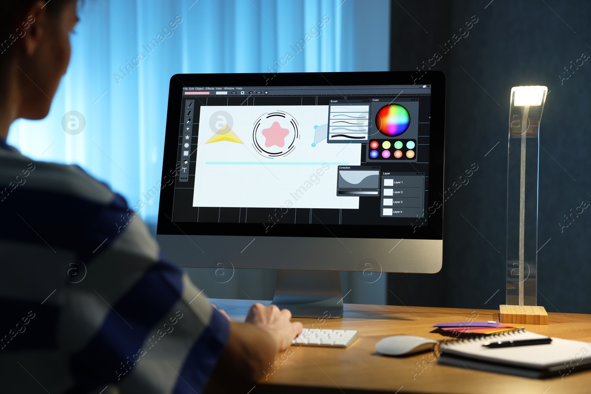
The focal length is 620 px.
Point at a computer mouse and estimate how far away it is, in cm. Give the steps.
Location: (404, 345)
Edge pixels: (375, 346), (439, 342)
Apparent size = √((439 - 375)² + (346 - 342)²) = 64 px
True size ≈ 10.8 cm
Depth = focal length · true size / apparent size = 620 · 10.8 / 64 = 104.6 cm
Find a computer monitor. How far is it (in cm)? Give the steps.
Location: (306, 178)
Edge pixels: (164, 178), (443, 178)
Apparent size = 443 - 164 = 279 px
True size ≈ 63.1 cm
Depth = focal length · true size / apparent size = 620 · 63.1 / 279 = 140.2 cm
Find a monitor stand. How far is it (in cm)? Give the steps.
Location: (309, 293)
Edge pixels: (274, 286), (342, 299)
Apparent size = √((342 - 274)² + (299 - 286)²) = 69 px
True size ≈ 16.0 cm
Depth = focal length · true size / apparent size = 620 · 16.0 / 69 = 143.8 cm
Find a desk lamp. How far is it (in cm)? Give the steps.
Location: (524, 208)
Edge pixels: (521, 324), (526, 86)
Apparent size = √((526 - 521)² + (324 - 86)²) = 238 px
True size ≈ 56.0 cm
Depth = focal length · true size / apparent size = 620 · 56.0 / 238 = 145.9 cm
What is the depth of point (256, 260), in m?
1.37
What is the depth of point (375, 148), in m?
1.40
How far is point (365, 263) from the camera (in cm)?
134.9
